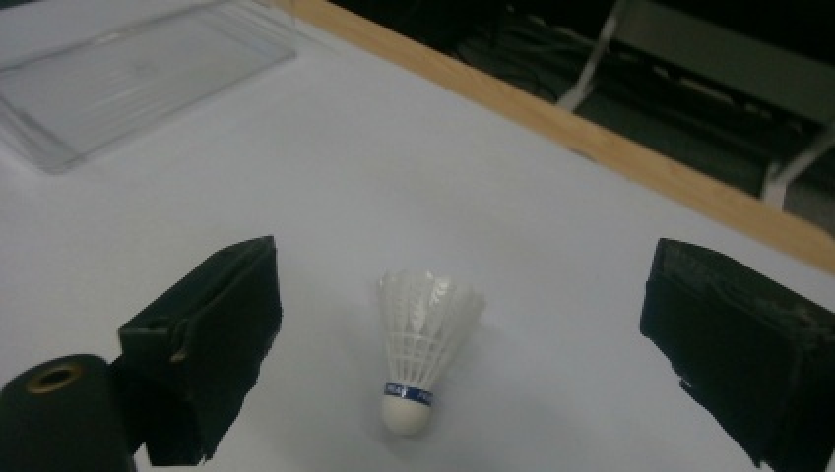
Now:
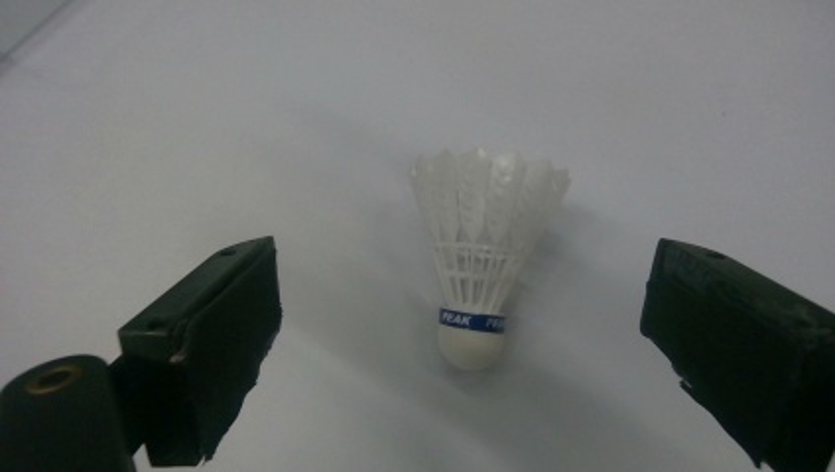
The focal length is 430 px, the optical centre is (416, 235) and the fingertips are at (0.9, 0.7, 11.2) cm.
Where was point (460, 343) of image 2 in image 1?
[398, 410]
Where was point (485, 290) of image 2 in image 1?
[420, 370]
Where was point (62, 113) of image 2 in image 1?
[113, 201]
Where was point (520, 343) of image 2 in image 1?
[442, 423]
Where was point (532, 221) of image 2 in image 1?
[458, 324]
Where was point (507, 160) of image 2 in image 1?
[444, 280]
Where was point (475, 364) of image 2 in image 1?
[407, 429]
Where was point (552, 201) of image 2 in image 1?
[472, 314]
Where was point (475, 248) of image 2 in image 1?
[417, 338]
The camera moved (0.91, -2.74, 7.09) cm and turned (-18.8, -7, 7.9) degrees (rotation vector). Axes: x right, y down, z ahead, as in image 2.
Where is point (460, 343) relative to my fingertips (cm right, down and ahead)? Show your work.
Match in image 1: (398, 410)
Lens distortion: small
Without the rotation = (398, 410) rotated by (18.8, 7, -7.9) degrees = (464, 258)
Parallax in y = 258 - 343 = -85 px
Pixels from centre = 258 - 235 = 23 px
Depth = (focal length * move down - pixels from centre * move ahead) / parallax = (430 * (-2.74) - 23 * 7.09) / (-85) = (-1178.2 - 163.07) / (-85) = -1341.27 / (-85) = 15.8 cm
Right of the camera = (x - centre x) * depth / focal length = (460 - 416) * 15.8 / 430 = 1.6 cm
Down from the camera = (y - centre y) * depth / focal length = (343 - 235) * 15.8 / 430 = 4.0 cm
Offset = (right, down, depth) - fingertips = (1.6, 4.0, 15.8) - (0.9, 0.7, 11.2) = (0.7, 3.3, 4.6) cm
Between the fingers? no
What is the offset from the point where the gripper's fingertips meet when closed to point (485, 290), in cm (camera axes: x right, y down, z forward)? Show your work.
Match in image 1: (420, 370)
Lens distortion: small
Without the rotation = (420, 370) rotated by (18.8, 7, -7.9) degrees = (480, 220)
Parallax in y = 220 - 290 = -70 px
Pixels from centre = 220 - 235 = -15 px
Depth = (focal length * move down - pixels from centre * move ahead) / parallax = (430 * (-2.74) - (-15) * 7.09) / (-70) = (-1178.2 - (-106.35)) / (-70) = -1071.85 / (-70) = 15.3 cm
Right of the camera = (x - centre x) * depth / focal length = (485 - 416) * 15.3 / 430 = 2.5 cm
Down from the camera = (y - centre y) * depth / focal length = (290 - 235) * 15.3 / 430 = 2.0 cm
Offset = (right, down, depth) - fingertips = (2.5, 2.0, 15.3) - (0.9, 0.7, 11.2) = (1.6, 1.3, 4.1) cm
Between the fingers? no
